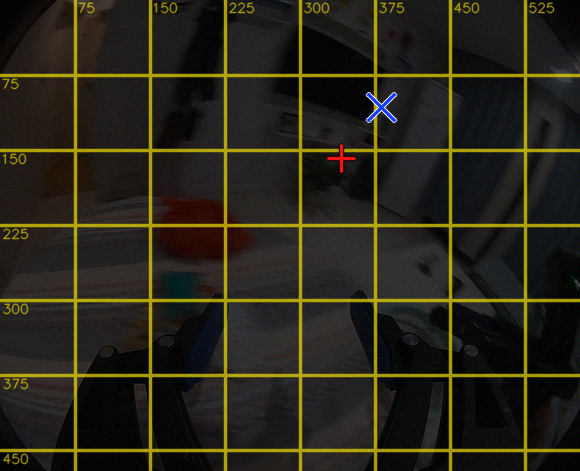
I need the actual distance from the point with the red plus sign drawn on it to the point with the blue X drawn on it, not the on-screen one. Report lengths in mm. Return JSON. {"answer_mm": 771}
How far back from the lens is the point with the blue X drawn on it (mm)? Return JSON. {"answer_mm": 1937}
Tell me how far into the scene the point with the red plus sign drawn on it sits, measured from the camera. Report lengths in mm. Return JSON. {"answer_mm": 2137}
